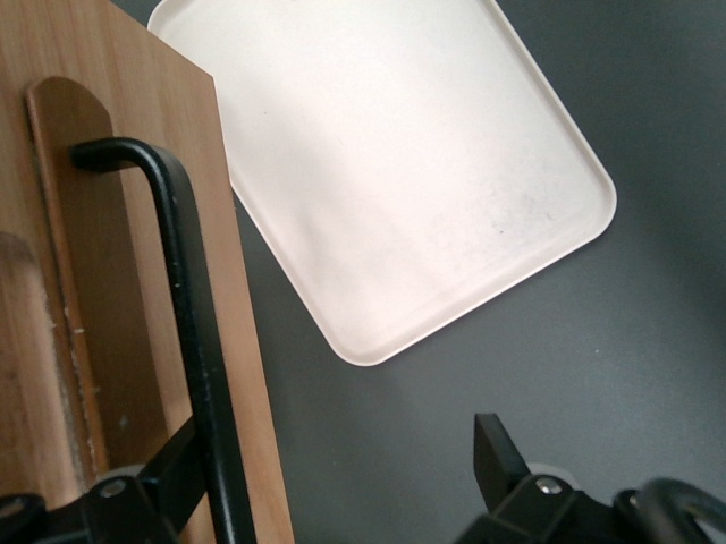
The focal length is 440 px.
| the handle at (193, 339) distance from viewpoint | 12.6cm |
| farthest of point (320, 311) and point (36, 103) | point (320, 311) |
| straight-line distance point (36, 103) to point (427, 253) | 29.8cm |
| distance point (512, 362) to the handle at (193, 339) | 31.4cm |
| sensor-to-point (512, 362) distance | 37.9cm |
